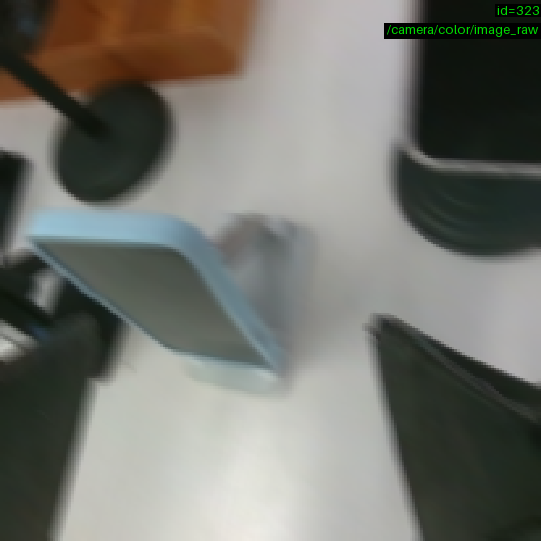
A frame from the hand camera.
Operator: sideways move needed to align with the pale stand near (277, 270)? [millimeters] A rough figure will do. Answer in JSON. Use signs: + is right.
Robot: {"right_mm": 26}
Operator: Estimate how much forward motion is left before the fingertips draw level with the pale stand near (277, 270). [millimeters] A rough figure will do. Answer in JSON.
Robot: {"answer_mm": 115}
